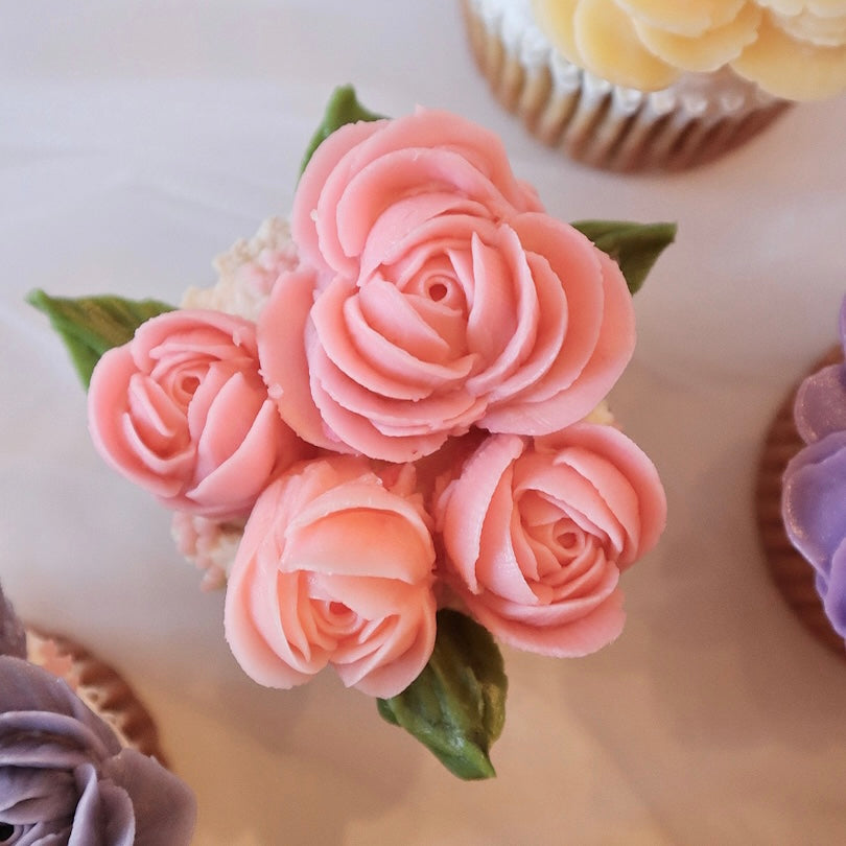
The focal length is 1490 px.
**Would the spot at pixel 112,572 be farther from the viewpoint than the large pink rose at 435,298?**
Yes.

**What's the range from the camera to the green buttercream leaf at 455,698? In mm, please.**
It's about 207mm away.

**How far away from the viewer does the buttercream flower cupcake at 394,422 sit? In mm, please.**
Somewhere near 192mm.

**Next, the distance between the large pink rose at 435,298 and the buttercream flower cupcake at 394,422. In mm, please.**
It's about 17mm.

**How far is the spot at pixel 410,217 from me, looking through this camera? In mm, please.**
Roughly 196mm from the viewpoint.

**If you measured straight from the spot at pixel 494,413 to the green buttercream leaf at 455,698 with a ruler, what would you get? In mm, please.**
Close to 41mm.

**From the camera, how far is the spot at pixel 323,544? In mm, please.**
Close to 188mm.

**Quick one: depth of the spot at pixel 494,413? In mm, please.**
200mm from the camera.

